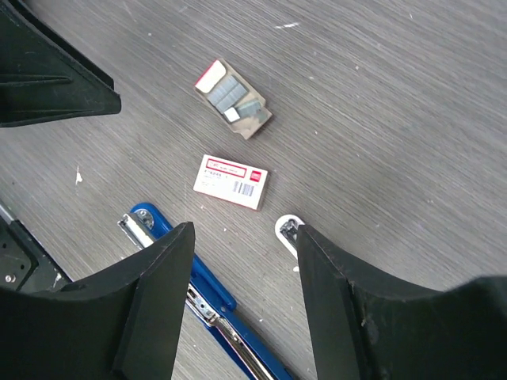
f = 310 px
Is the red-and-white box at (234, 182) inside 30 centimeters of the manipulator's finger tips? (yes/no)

yes

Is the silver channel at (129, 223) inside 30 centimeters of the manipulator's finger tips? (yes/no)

yes

